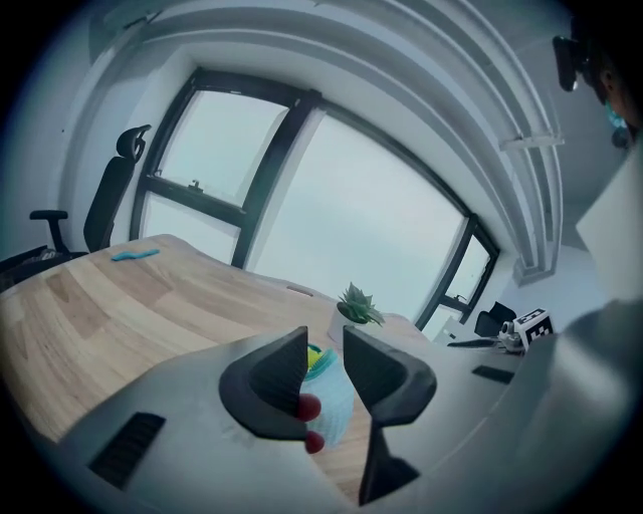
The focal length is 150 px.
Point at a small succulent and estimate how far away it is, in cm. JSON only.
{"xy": [356, 305], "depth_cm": 41.4}
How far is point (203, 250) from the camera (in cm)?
83.2
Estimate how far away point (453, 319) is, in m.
0.847
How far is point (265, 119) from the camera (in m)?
0.703
